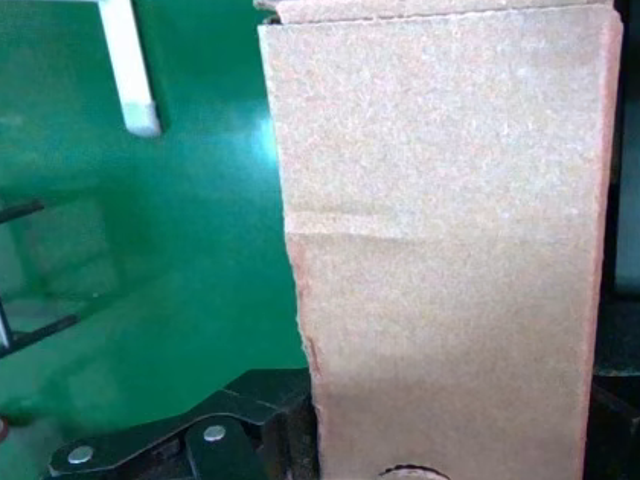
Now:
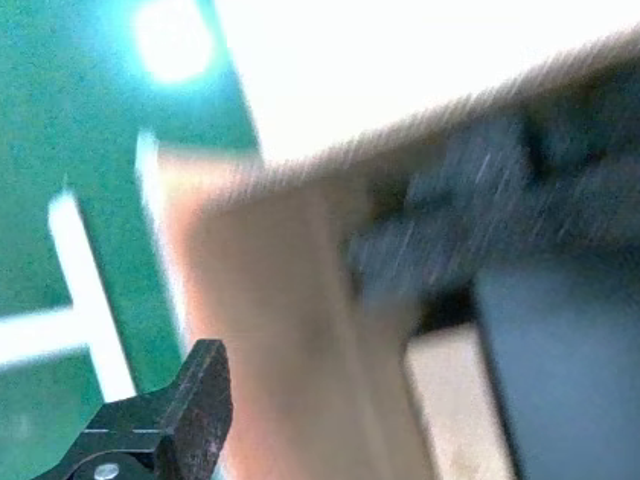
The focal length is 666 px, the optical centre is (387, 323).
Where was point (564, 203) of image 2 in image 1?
out of view
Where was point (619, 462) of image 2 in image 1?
out of view
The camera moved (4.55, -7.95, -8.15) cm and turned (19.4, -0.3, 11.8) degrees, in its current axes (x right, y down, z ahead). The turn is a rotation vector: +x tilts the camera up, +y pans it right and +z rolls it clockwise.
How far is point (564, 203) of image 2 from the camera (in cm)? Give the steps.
Same point in image 1: out of view, so can't triangulate
Depth by eye ≈ 35.6 cm
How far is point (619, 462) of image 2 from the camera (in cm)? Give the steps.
Same point in image 1: out of view, so can't triangulate
Depth by eye ≈ 47.1 cm
